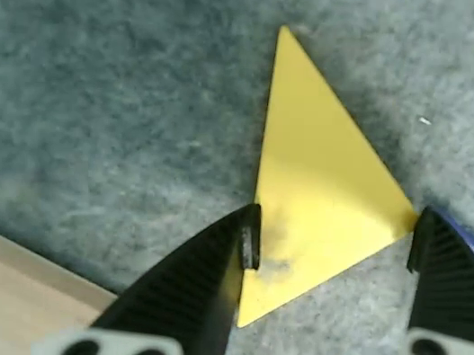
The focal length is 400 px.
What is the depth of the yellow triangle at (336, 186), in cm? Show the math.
Real span ≈ 4.2 cm
Endpoints: (258, 175), (405, 196)
Span in pixels = √((405 − 258)² + (196 − 175)²) = 148 px
Distance = focal length × real span / span in pixels = 400 × 4.2 / 148 = 11.4 cm
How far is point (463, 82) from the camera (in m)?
0.117
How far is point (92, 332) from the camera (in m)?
0.072
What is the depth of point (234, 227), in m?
0.108
